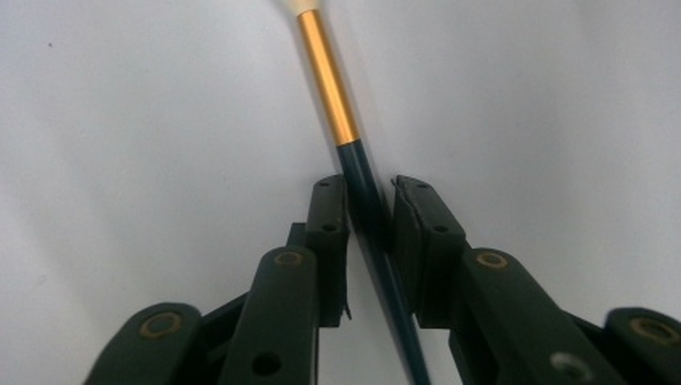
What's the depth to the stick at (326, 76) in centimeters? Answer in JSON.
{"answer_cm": 9.7}
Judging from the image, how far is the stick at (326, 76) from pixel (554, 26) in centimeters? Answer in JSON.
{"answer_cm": 6.5}
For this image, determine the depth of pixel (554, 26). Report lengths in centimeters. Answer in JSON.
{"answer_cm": 9.6}
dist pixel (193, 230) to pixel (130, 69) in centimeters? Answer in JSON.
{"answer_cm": 5.0}
